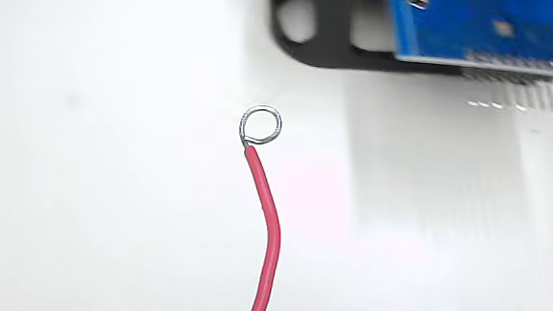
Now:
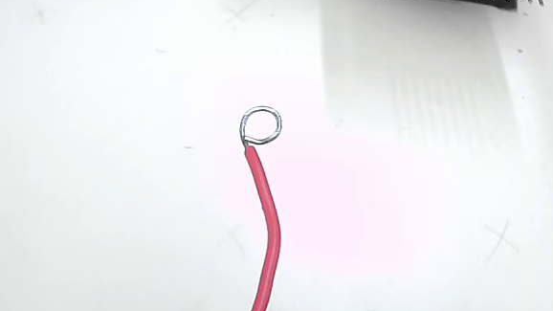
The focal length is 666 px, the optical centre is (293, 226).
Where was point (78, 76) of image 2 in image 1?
[110, 165]
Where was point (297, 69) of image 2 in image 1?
[320, 157]
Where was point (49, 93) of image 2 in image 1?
[83, 183]
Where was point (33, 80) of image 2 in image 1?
[66, 169]
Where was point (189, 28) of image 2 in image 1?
[215, 113]
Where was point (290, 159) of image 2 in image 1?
[314, 253]
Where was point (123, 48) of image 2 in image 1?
[152, 135]
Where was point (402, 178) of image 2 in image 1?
[419, 269]
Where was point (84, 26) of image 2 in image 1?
[112, 109]
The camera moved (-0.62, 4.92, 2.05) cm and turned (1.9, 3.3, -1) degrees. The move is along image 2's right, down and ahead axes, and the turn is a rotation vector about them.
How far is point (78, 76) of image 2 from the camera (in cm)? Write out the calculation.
Match in image 1: (110, 165)
Lens distortion: too large to triangulate
Depth by eye: about 28.7 cm
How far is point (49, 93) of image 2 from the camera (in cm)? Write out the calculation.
Match in image 1: (83, 183)
Lens distortion: too large to triangulate
Depth by eye: about 28.2 cm
